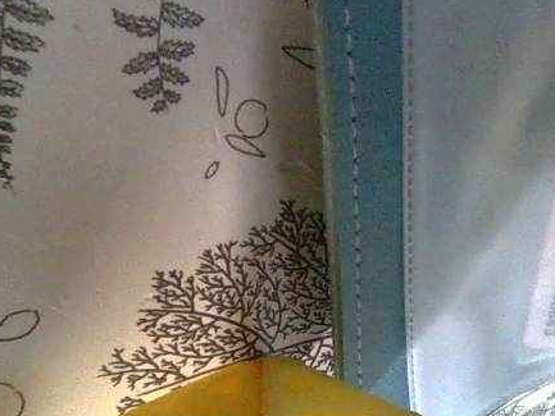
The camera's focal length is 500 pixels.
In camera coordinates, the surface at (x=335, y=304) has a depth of 8cm.
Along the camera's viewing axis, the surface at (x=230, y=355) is 9cm out.
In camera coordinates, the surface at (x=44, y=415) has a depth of 8cm.
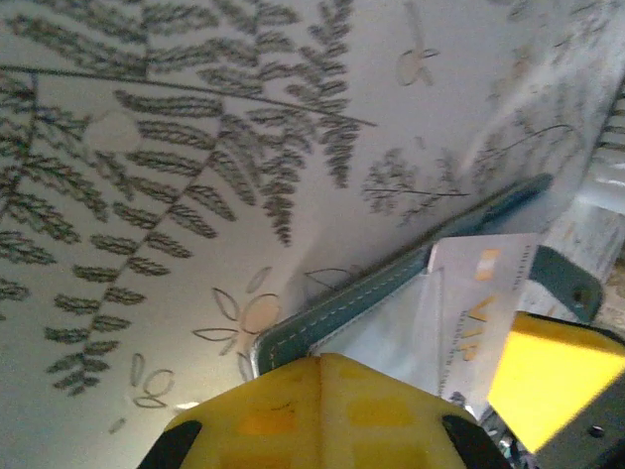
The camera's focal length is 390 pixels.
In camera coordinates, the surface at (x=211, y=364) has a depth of 8cm.
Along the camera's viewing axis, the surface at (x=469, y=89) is 11cm out.
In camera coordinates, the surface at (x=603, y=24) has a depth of 17cm.
